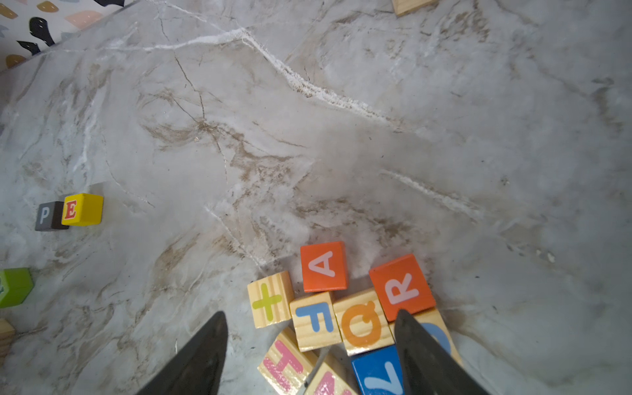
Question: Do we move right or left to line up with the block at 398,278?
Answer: The block at 398,278? right.

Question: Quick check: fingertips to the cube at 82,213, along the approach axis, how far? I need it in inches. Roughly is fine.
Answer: 5 inches more.

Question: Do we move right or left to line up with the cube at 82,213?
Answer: Hmm, left.

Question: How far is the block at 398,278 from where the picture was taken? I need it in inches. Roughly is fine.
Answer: Maybe 5 inches.

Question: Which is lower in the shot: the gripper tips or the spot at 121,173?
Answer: In the shot, the gripper tips appear lower than the spot at 121,173.

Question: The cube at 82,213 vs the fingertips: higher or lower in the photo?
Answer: In the photo, the cube at 82,213 appears higher than the fingertips.

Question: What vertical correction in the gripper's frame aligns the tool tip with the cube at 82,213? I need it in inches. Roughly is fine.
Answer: Go 1 inch down.

